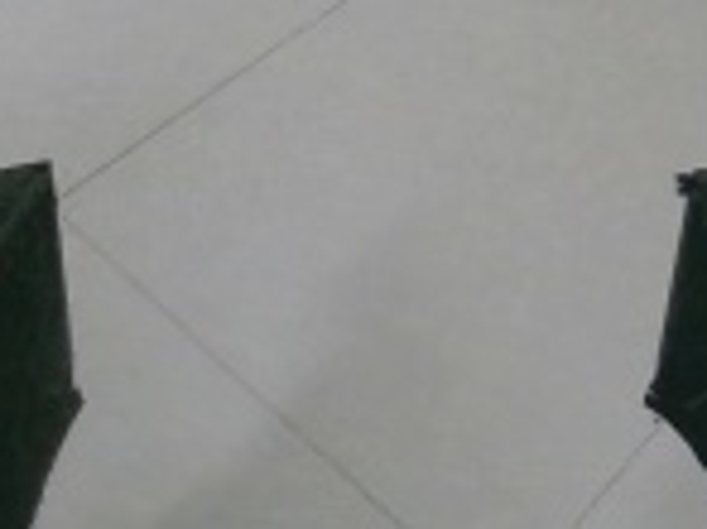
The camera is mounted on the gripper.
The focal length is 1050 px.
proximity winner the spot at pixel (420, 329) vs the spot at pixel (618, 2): the spot at pixel (420, 329)
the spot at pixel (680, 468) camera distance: 6.1 in
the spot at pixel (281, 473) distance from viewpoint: 5.7 in
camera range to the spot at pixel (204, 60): 7.4 in
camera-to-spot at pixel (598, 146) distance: 7.4 in
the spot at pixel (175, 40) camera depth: 7.4 in
